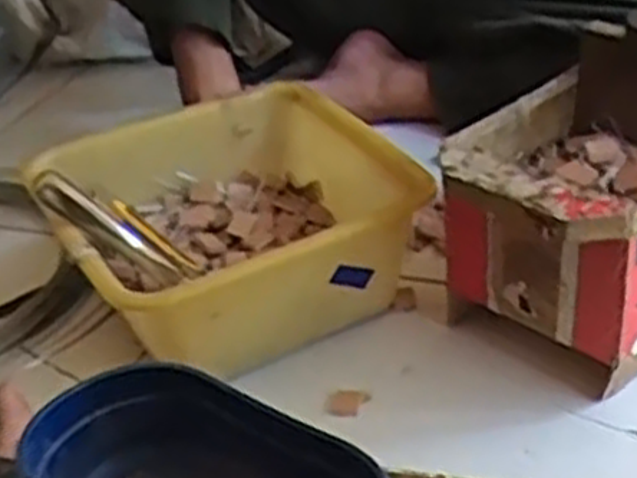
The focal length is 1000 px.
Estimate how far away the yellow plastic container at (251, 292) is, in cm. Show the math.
Edges: (99, 295), (413, 158)
Physical size ≈ 28.9 cm
Size in pixels = sqrt((413 - 99)^2 + (295 - 158)^2) = 343 px
Distance from the camera = focal length * physical size / size in pixels = 1000 * 28.9 / 343 = 84.3 cm
